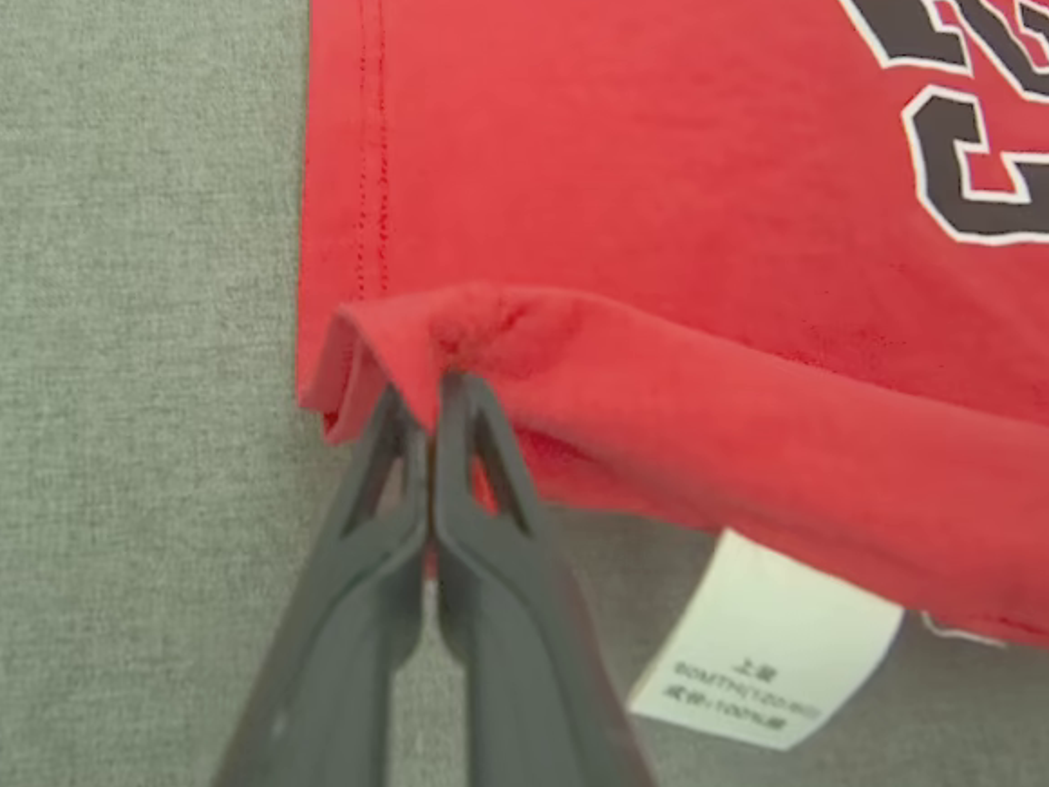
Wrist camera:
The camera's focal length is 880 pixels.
(1) How far is the white care label @ (774, 648) from the garment @ (952, 169), in cm? Say it as you would aloud.
Solution: Fourteen centimetres.
(2) Camera-to-garment @ (952, 169) range, in cm? Say it as you would aloud.
Solution: Twenty centimetres.
